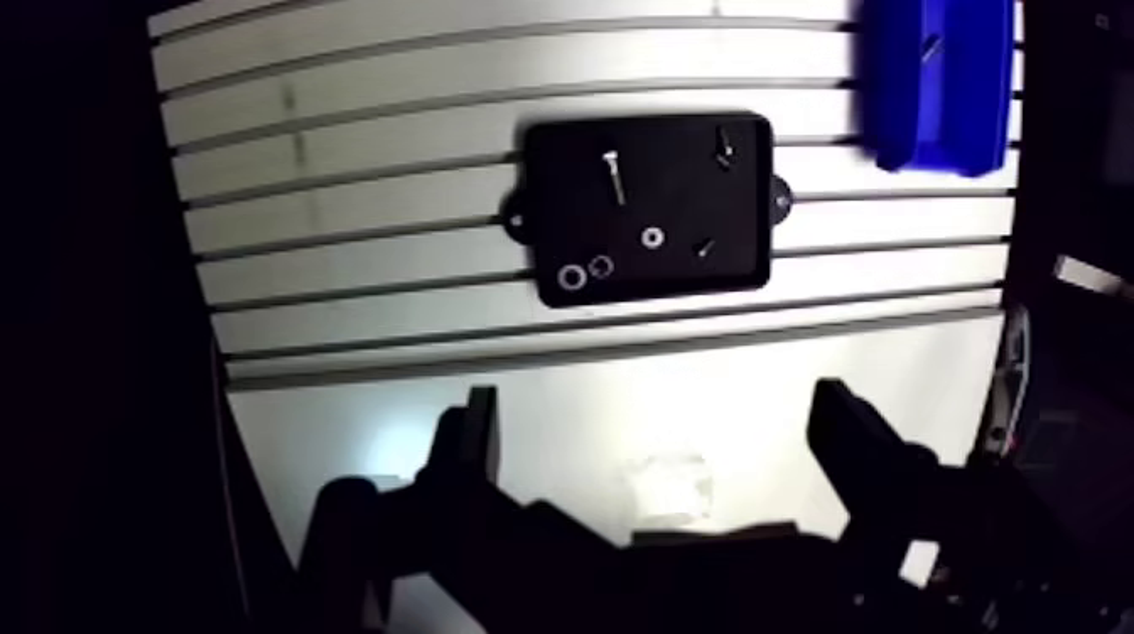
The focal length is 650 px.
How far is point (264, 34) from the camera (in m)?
0.45
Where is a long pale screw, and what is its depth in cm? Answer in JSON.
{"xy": [616, 182], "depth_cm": 49.8}
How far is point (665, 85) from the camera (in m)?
0.48
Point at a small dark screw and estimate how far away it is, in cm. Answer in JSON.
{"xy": [707, 247], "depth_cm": 52.7}
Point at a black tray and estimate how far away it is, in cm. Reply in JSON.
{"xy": [667, 279], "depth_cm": 54.0}
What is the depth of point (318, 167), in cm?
49.6
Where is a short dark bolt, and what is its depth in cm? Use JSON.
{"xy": [724, 142], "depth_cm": 49.2}
